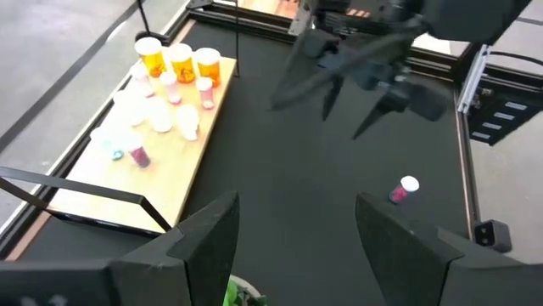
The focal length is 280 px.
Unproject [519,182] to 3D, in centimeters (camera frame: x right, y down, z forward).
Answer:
(133.4, 14.4, 147.7)

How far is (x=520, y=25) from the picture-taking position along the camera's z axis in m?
2.240

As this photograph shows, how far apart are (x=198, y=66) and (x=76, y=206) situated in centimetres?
31.1

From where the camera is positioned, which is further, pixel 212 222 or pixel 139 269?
pixel 212 222

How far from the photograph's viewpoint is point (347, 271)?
429 mm

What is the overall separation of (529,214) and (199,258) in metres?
1.880

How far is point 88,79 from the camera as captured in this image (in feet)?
5.681

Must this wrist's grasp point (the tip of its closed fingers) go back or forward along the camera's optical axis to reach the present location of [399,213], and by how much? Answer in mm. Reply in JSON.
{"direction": "back", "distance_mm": 25}

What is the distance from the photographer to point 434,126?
60.6 cm

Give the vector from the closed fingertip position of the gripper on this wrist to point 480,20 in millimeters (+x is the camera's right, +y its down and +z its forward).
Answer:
(154, -126, 106)

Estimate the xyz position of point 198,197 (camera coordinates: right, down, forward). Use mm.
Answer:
(-131, 72, 477)

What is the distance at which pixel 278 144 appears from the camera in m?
0.548

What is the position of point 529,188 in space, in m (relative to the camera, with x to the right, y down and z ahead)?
(1.375, 0.174, 1.463)

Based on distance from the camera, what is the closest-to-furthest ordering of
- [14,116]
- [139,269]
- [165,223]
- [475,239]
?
[139,269] < [165,223] < [475,239] < [14,116]

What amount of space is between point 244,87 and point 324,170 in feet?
0.871

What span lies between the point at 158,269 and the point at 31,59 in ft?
7.995

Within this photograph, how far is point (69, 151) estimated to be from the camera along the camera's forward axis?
0.493 metres

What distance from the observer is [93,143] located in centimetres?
46.8

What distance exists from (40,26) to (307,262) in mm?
2552

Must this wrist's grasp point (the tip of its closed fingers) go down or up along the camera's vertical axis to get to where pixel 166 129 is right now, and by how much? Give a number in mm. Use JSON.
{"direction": "up", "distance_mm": 66}

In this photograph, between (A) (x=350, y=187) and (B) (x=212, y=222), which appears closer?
(B) (x=212, y=222)

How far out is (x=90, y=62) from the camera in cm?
181.2

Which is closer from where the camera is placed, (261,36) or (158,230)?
(158,230)

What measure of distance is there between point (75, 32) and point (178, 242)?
251.4cm

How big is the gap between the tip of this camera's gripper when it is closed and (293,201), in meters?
0.382

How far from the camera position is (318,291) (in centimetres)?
41.1

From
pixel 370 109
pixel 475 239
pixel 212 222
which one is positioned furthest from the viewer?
pixel 370 109
